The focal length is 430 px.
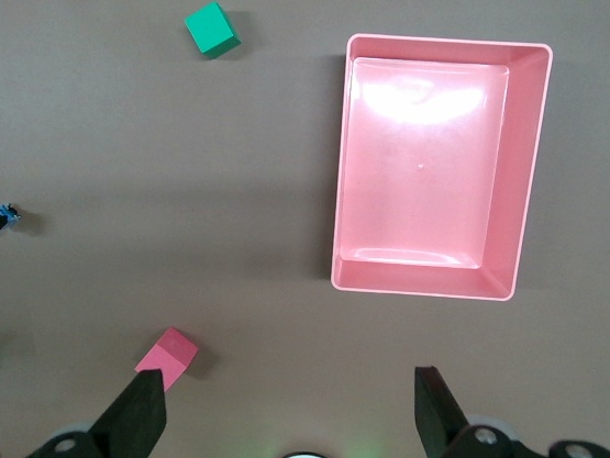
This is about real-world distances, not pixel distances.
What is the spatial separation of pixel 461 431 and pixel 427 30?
1.900 feet

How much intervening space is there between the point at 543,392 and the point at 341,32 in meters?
0.651

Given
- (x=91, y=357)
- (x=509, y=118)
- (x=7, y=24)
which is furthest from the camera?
(x=91, y=357)

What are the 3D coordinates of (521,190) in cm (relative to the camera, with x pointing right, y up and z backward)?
(27.9, 5.0, -53.6)

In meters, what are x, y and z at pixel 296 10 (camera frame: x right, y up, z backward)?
(-0.012, 0.303, -0.580)

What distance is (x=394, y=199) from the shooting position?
0.633 m

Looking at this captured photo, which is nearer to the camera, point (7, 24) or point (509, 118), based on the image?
point (509, 118)

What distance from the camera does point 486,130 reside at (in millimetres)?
597

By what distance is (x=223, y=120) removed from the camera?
62.5 cm

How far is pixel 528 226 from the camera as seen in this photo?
2.051 ft

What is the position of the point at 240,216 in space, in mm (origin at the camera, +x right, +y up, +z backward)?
(-99, 19, -659)

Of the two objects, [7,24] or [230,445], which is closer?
[7,24]

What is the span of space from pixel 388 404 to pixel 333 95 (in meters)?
0.511

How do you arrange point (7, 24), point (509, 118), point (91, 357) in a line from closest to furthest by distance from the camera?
1. point (509, 118)
2. point (7, 24)
3. point (91, 357)

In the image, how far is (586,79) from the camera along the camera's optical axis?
22.43 inches

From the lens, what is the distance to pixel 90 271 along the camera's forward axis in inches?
27.62

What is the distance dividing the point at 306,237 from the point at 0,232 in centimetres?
49.5

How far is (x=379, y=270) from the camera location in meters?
0.628

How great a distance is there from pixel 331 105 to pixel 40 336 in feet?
2.044

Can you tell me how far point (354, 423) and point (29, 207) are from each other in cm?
64.1

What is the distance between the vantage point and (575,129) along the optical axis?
0.586m

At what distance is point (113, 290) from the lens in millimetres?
706
